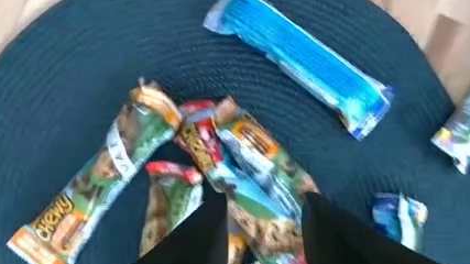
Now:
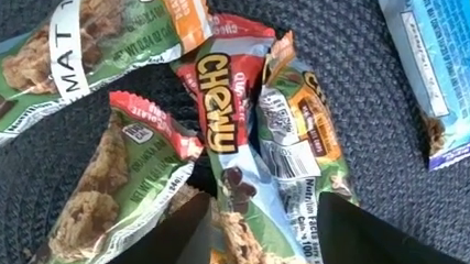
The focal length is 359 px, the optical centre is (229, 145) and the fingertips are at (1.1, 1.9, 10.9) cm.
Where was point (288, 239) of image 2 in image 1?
[269, 207]
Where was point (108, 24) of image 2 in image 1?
[133, 131]
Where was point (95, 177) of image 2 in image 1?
[152, 211]
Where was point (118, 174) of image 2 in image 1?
[163, 204]
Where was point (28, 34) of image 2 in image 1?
[99, 152]
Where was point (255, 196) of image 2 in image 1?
[238, 188]
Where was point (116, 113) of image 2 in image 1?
[153, 176]
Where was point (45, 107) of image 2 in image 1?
[117, 185]
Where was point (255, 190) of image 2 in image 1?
[236, 185]
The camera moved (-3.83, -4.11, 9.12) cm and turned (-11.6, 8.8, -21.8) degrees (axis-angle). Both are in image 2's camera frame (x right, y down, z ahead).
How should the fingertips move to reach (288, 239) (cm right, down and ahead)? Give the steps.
Match in image 1: (269, 207)
Lens distortion: small
With the camera's turn undone = (269, 207) rotated by (11.6, -8.8, 21.8) degrees = (203, 135)
Disparity in y = 135 - 239 = -104 px
Pixels from centre = 135 - 145 = -10 px
Depth = (focal length * move down - pixels from centre * move ahead) / disparity = (359 * (-4.11) - (-10) * 9.12) / (-104) = (-1475.49 - (-91.2)) / (-104) = -1384.29 / (-104) = 13.3 cm
Right of the camera = (x - centre x) * depth / focal length = (288 - 229) * 13.3 / 359 = 2.2 cm
Down from the camera = (y - centre y) * depth / focal length = (239 - 145) * 13.3 / 359 = 3.5 cm
Offset = (right, down, depth) - fingertips = (2.2, 3.5, 13.3) - (1.1, 1.9, 10.9) = (1.1, 1.6, 2.4) cm
Is that point where the fingertips would close? no
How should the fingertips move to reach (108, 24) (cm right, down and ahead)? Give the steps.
Match in image 1: (133, 131)
Lens distortion: small
With the camera's turn undone = (133, 131) rotated by (11.6, -8.8, 21.8) degrees = (95, 6)
Disparity in y = 6 - 24 = -18 px
Pixels from centre = 6 - 145 = -139 px
Depth = (focal length * move down - pixels from centre * move ahead) / disparity = (359 * (-4.11) - (-139) * 9.12) / (-18) = (-1475.49 - (-1267.68)) / (-18) = -207.81 / (-18) = 11.5 cm
Right of the camera = (x - centre x) * depth / focal length = (108 - 229) * 11.5 / 359 = -3.9 cm
Down from the camera = (y - centre y) * depth / focal length = (24 - 145) * 11.5 / 359 = -3.9 cm
Offset = (right, down, depth) - fingertips = (-3.9, -3.9, 11.5) - (1.1, 1.9, 10.9) = (-5.0, -5.8, 0.6) cm
Is that point where the fingertips would close? no
